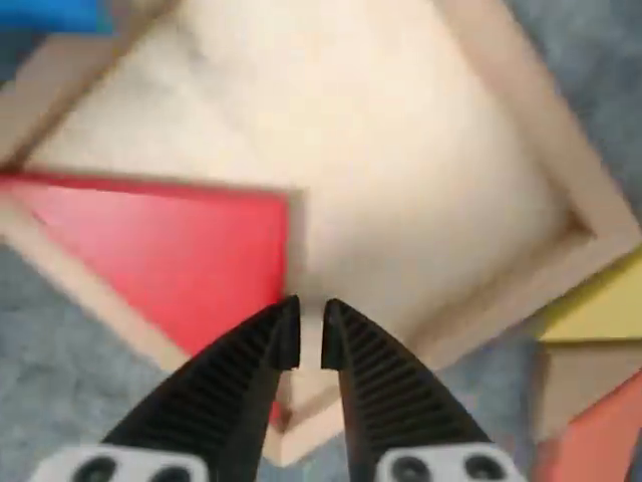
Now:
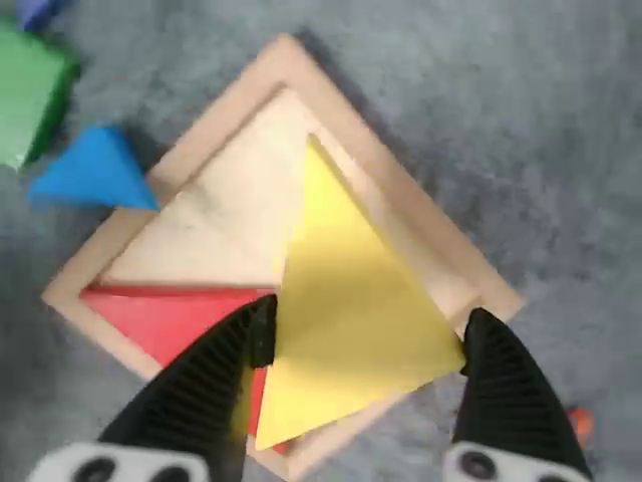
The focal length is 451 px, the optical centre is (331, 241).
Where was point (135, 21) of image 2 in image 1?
out of view
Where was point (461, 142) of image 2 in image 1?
out of view
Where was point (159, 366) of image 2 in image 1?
[115, 296]
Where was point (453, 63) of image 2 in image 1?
out of view
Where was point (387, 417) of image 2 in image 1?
hidden
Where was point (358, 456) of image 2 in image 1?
hidden
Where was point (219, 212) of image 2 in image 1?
[212, 67]
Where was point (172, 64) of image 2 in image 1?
out of view
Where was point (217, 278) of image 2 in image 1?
[204, 173]
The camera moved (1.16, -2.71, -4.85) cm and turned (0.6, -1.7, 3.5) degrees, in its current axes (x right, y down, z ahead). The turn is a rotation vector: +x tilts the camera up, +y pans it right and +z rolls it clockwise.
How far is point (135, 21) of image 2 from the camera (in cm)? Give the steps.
In image 1: out of view, so can't triangulate
Estimated depth: about 13.6 cm
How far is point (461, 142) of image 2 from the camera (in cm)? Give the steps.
In image 1: out of view, so can't triangulate
Estimated depth: about 14.9 cm
